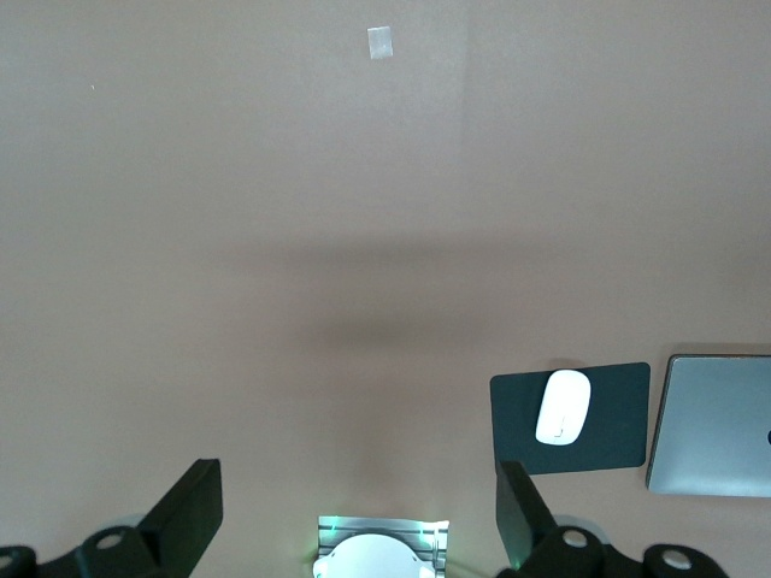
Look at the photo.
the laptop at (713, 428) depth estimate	61.1 cm
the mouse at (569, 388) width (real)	5.8 cm
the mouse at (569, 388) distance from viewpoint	59.5 cm
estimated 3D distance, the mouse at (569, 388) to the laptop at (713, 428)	20.7 cm
